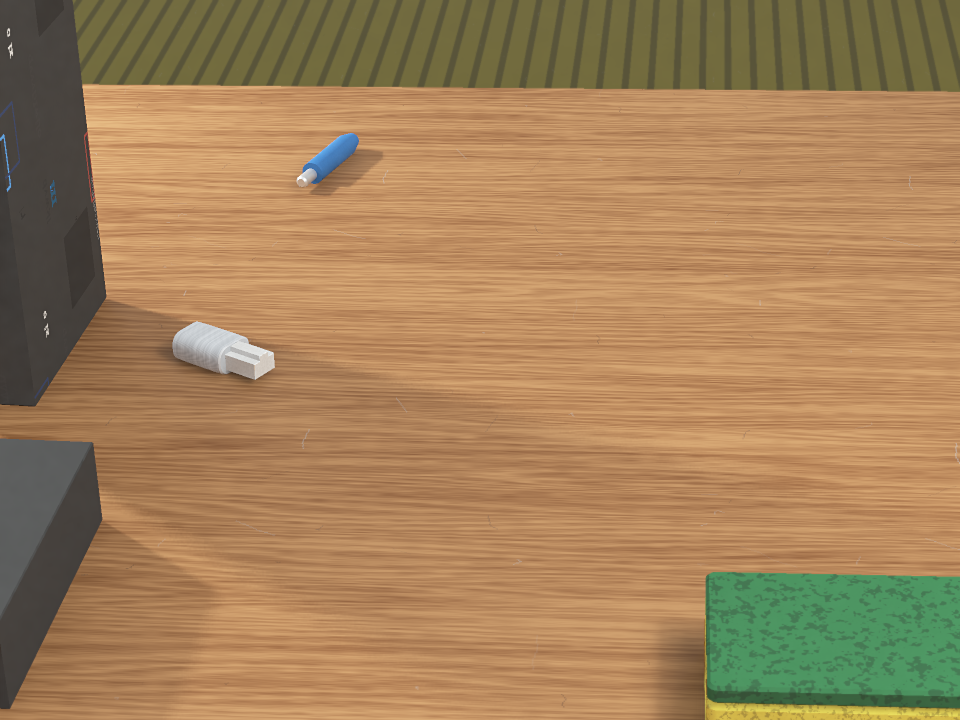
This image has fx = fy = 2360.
depth from camera for the plug @ column 221, row 351
Tell me briefly. Answer: 35.4 inches or so.
Any idea how far point column 864, row 66 is from the plug @ column 221, row 351? Tell me briefly. Answer: Around 108.7 inches, point to point.
Do you think point column 51, row 68 or point column 864, row 66 is closer to the camera? Tell me briefly. Answer: point column 51, row 68
What depth does the camera see point column 829, row 522 at? Tell me briefly. Answer: Around 31.6 inches.
camera to point column 226, row 350 distance pls
Tell me briefly. Answer: Estimated at 35.5 inches.
How far into the scene is point column 479, row 365, counting from the camera? Tell me briefly. Answer: It's about 35.7 inches away.
